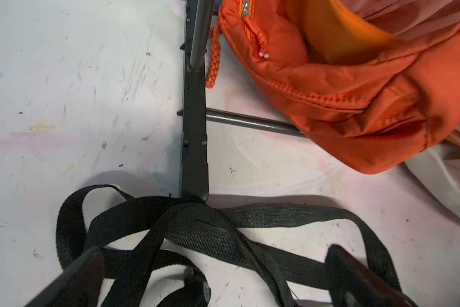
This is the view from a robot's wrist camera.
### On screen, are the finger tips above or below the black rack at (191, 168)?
Below.

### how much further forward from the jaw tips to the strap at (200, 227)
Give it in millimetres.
Approximately 87 millimetres.

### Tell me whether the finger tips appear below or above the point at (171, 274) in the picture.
Above.

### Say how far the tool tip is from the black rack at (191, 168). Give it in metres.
Approximately 0.129 metres.

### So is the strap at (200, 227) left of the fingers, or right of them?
Left.

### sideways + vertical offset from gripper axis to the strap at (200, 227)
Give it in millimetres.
14 millimetres left, 94 millimetres down.

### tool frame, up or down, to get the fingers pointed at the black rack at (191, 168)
Down.

